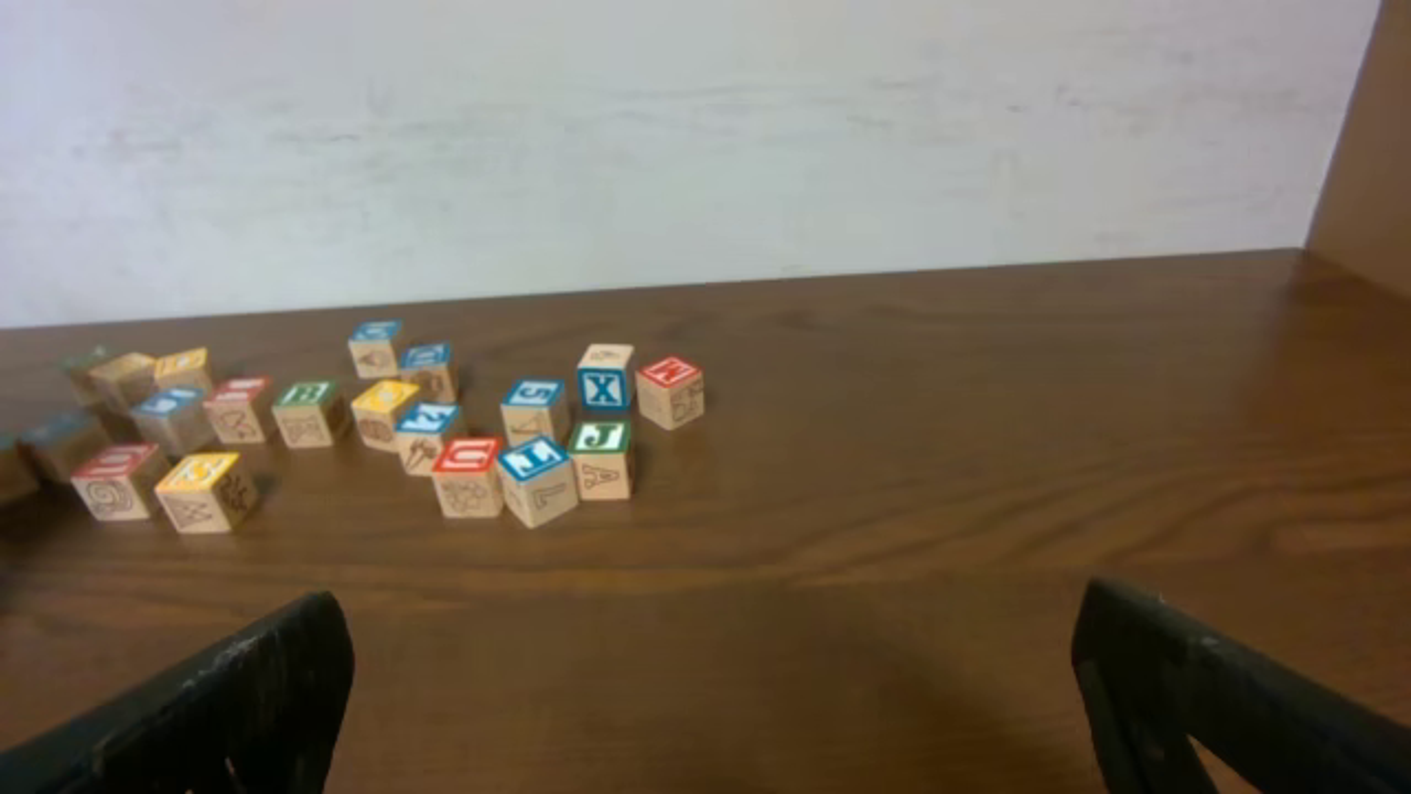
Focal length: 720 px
Distance of the cube at [464, 470] from the lens in cm? Just the number. 35.9
What does the cube at [464, 470] measure across in cm? Just the number. 3.4
